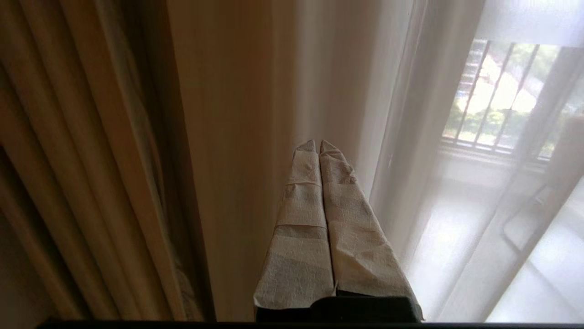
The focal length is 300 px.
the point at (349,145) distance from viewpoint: 53.4 centimeters
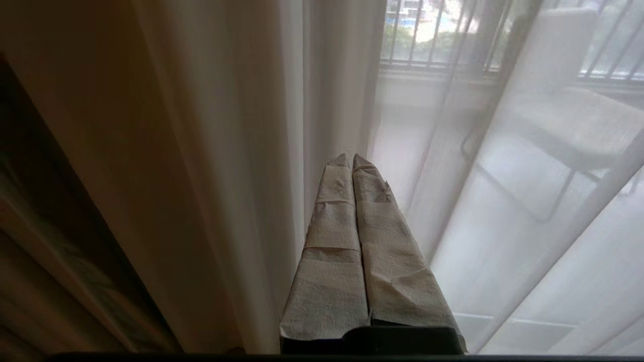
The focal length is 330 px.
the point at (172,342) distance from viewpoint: 84.2 centimeters
